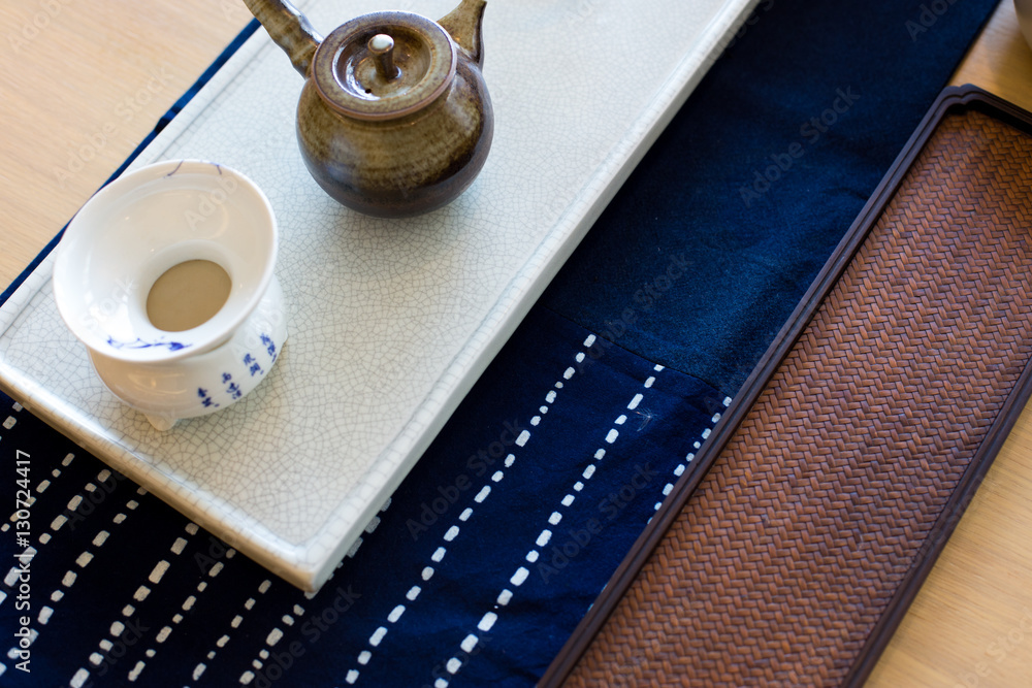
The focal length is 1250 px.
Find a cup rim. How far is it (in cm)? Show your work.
Location: (97, 229)
Edges: (62, 316), (270, 204)
Apparent span = sqrt((270 - 62)^2 + (316 - 204)^2) = 236 px
Real span ≈ 8.0 cm
Distance = focal length * real span / apparent span = 1250 * 8.0 / 236 = 42.4 cm
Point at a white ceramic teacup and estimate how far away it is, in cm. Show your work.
Location: (173, 288)
Edges: (161, 162), (190, 416)
Apparent span = sqrt((190 - 161)^2 + (416 - 162)^2) = 256 px
Real span ≈ 9.0 cm
Distance = focal length * real span / apparent span = 1250 * 9.0 / 256 = 43.9 cm
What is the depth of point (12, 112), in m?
0.553
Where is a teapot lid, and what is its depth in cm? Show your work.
Location: (384, 65)
Edges: (313, 78), (455, 52)
Apparent span = sqrt((455 - 313)^2 + (78 - 52)^2) = 144 px
Real span ≈ 5.1 cm
Distance = focal length * real span / apparent span = 1250 * 5.1 / 144 = 44.3 cm
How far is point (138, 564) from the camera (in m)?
0.494
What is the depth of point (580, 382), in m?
0.532
